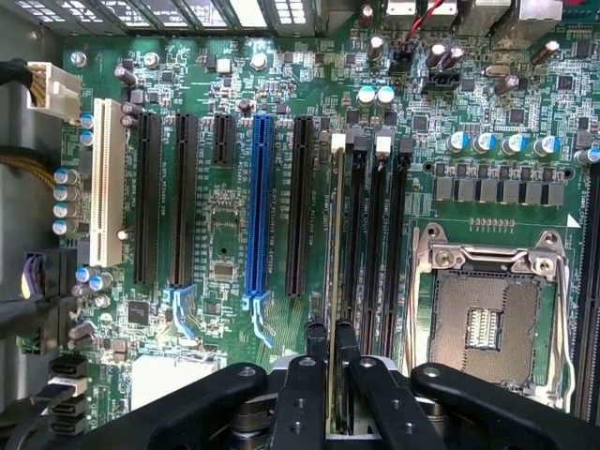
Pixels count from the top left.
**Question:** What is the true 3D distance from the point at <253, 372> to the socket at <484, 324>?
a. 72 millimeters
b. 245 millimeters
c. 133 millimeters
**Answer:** c. 133 millimeters

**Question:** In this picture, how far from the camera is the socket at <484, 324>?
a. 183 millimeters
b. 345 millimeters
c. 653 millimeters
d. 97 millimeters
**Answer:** a. 183 millimeters

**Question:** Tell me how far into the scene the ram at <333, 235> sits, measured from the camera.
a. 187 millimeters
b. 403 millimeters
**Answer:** a. 187 millimeters

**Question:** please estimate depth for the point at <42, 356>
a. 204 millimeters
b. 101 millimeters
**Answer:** a. 204 millimeters

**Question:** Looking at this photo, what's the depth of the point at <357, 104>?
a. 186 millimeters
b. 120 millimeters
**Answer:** a. 186 millimeters

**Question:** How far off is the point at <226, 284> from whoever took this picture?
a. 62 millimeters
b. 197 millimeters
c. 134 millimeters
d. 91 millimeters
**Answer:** b. 197 millimeters

